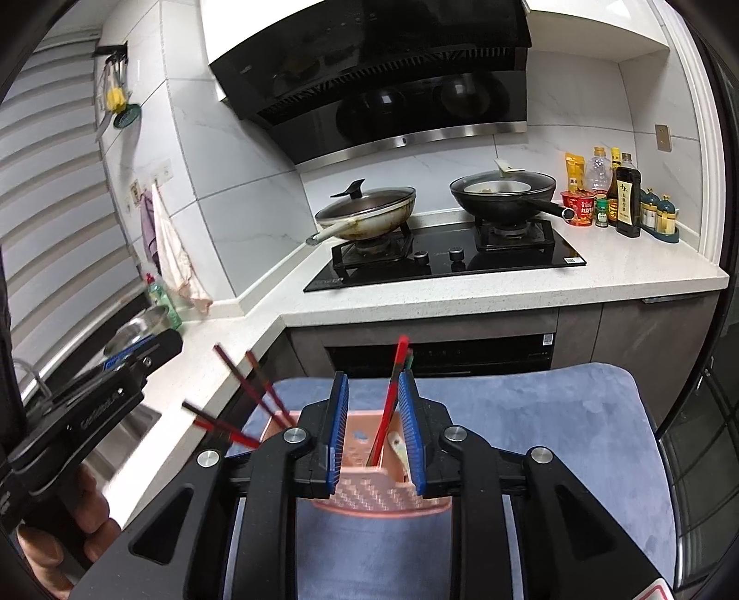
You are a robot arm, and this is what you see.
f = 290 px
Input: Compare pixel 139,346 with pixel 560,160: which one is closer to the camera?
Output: Pixel 139,346.
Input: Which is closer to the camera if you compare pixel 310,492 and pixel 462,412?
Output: Pixel 310,492.
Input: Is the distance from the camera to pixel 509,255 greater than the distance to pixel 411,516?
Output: Yes.
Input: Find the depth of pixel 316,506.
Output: ~316mm.
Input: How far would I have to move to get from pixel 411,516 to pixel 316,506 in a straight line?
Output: ~128mm.
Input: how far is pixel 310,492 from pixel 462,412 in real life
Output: ~377mm.
